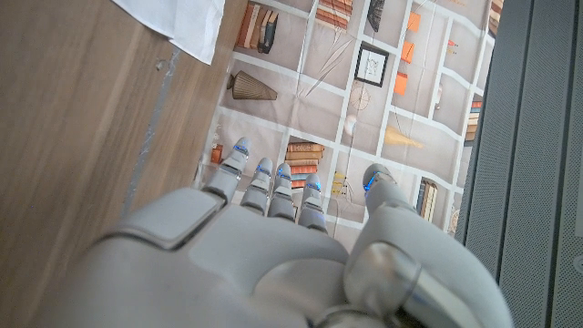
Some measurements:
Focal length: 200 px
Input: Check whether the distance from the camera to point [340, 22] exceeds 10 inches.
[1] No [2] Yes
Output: 2
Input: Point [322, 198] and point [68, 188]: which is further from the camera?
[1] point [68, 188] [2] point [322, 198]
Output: 2
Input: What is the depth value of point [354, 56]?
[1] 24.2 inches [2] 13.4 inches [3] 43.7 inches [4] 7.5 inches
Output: 1
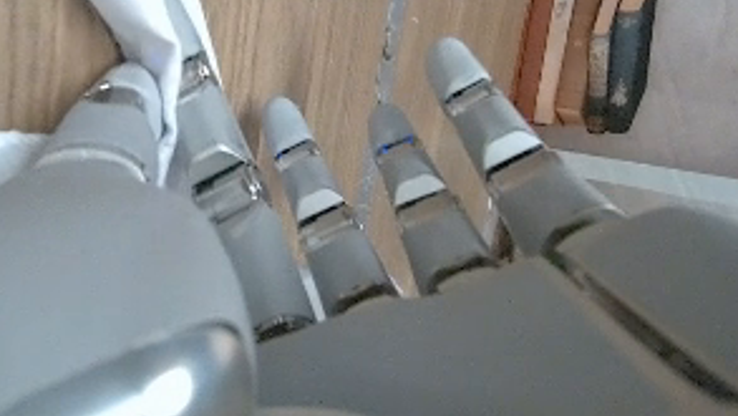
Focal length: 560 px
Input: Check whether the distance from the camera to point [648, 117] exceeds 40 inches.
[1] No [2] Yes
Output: 1
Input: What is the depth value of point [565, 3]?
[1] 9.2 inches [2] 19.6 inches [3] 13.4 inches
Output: 2
